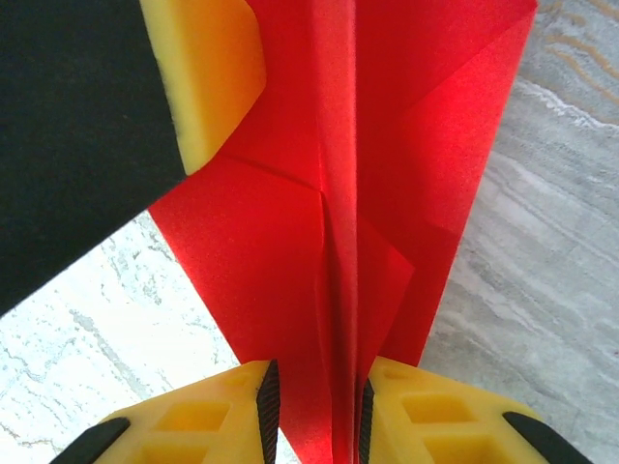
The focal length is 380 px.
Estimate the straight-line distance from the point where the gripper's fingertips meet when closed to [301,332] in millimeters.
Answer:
12

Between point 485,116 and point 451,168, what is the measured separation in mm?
13

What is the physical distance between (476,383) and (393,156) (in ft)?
0.199

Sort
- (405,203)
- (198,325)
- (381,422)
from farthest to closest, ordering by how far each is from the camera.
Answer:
(198,325) > (405,203) > (381,422)

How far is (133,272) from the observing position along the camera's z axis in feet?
0.381

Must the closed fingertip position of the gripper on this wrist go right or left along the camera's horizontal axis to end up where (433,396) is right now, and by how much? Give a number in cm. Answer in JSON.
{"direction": "right", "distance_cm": 2.2}

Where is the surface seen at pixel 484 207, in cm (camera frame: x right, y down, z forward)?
(4.1, -0.6, 8.9)

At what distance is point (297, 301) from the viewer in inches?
3.56

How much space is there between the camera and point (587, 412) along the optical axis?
0.291 ft

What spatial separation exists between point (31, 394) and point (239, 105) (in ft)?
0.449

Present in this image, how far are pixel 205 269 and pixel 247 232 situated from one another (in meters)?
0.013

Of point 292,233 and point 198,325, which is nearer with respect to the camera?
point 292,233

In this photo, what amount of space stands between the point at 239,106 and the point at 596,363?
0.097 meters

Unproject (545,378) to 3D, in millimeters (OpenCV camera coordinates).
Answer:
(56, 35, 90)

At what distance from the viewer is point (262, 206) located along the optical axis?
0.288 feet

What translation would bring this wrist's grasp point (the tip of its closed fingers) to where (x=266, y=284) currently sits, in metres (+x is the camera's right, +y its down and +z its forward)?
(-0.012, -0.023, -0.004)

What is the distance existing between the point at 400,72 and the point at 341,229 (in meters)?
0.036

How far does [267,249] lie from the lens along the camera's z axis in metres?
0.089

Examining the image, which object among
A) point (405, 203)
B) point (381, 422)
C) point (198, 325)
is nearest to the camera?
point (381, 422)

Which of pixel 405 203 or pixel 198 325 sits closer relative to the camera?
pixel 405 203

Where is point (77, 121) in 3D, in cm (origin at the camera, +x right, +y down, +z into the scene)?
(-2.9, -1.4, 4.6)

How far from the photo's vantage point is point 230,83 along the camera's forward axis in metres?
0.064

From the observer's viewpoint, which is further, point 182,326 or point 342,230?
point 182,326

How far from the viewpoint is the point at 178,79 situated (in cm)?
5.3

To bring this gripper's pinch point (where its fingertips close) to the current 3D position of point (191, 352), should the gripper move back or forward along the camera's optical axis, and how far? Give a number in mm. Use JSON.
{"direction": "forward", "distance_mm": 21}

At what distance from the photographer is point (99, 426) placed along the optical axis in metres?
0.062

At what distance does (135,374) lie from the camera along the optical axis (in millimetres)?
121
